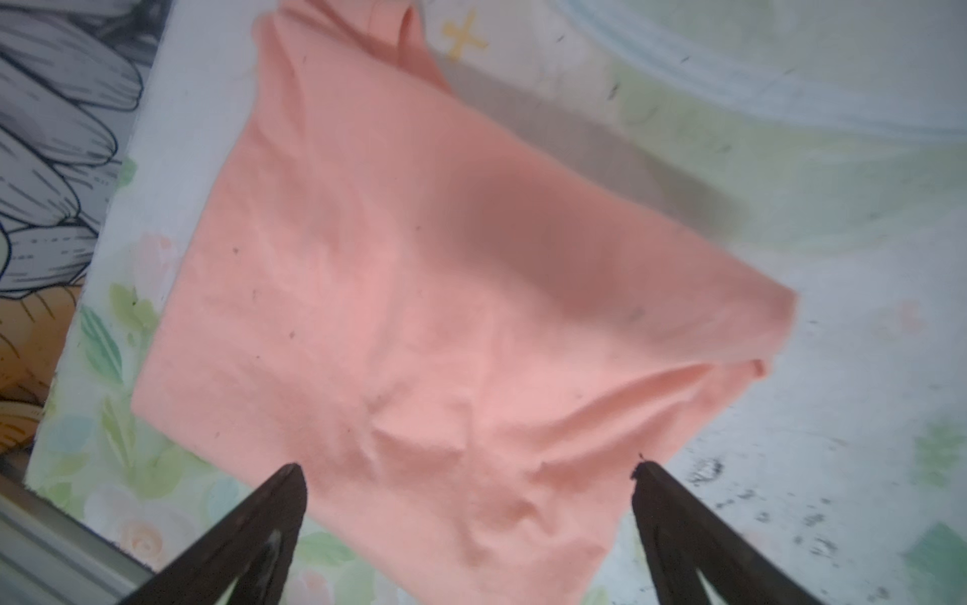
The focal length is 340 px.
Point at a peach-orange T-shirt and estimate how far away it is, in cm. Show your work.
Location: (441, 326)
Edges: (221, 172), (628, 475)
Span in the image = sqrt((628 - 221)^2 + (475 - 172)^2) = 507 px
True span: about 23.3 cm
Depth = focal length * true span / span in the image = 340 * 23.3 / 507 = 15.6 cm
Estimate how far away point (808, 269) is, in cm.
16.4
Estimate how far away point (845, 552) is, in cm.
17.6
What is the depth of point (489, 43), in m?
0.17
